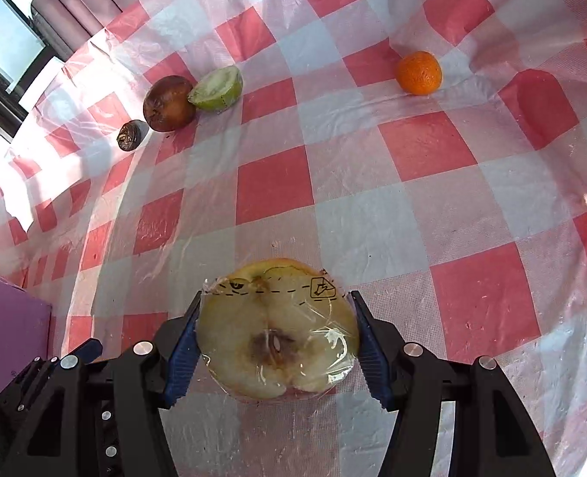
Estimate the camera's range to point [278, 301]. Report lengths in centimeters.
9.0 cm
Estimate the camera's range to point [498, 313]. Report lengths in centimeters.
10.2 cm
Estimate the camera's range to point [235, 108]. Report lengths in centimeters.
25.1 cm
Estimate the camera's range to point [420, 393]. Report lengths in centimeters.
5.8 cm
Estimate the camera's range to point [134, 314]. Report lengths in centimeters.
18.2 cm
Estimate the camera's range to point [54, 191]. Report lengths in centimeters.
32.6 cm
